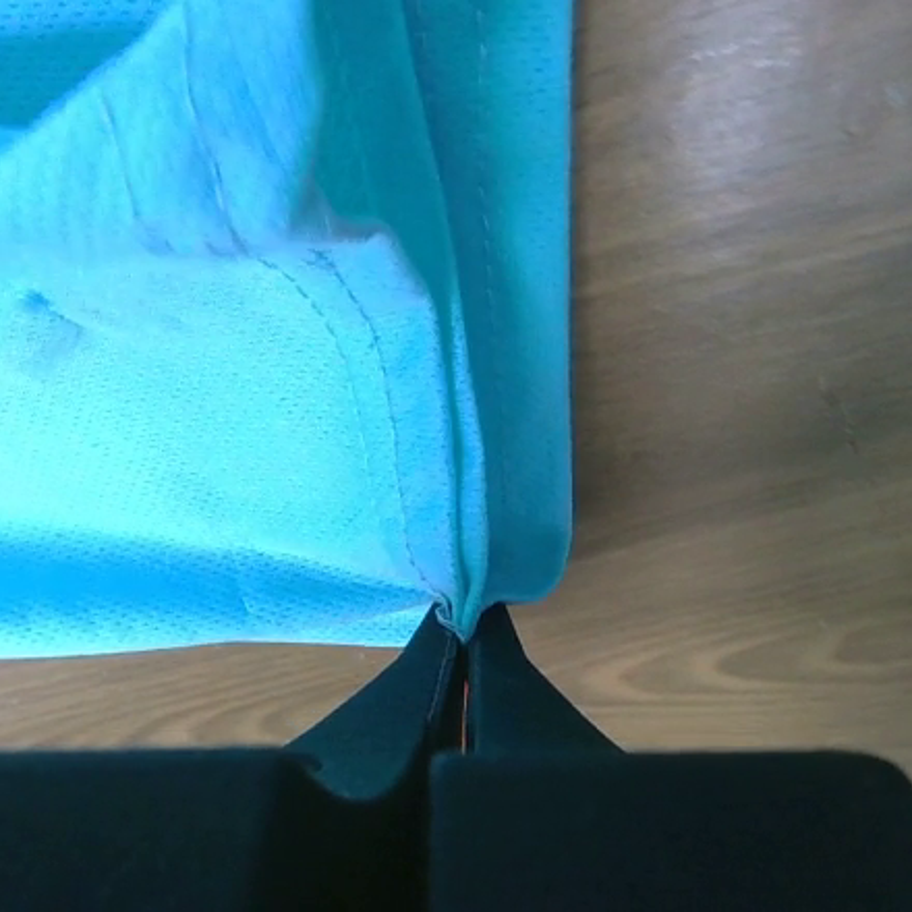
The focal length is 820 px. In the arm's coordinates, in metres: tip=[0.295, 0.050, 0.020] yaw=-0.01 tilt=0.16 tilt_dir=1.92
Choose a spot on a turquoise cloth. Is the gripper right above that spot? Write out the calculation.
Turquoise cloth: at (187, 374)
Spot straight below the gripper: (473, 578)
Offset right in the image ≈ -0.042 m
Offset up in the image ≈ 0.046 m
Image right, in the arm's axes = (cos(yaw), sin(yaw)) = (cos(-0.01), sin(-0.01)) = (1.000, -0.010)
Image up, in the arm's axes = (-sin(yaw), cos(yaw)) = (0.010, 1.000)
Move = offset right × image right + offset up × image up = -0.042 × (1.000, -0.010) + 0.046 × (0.010, 1.000) = (-0.042, 0.046) m
New position = tip + move = (0.295, 0.050) + (-0.042, 0.046) = (0.253, 0.096) m
Distance to move = √((-0.042)² + 0.046²) = 0.062 m
Lined up (within 0.02 m)? 0.062 ≥ 0.02, so no
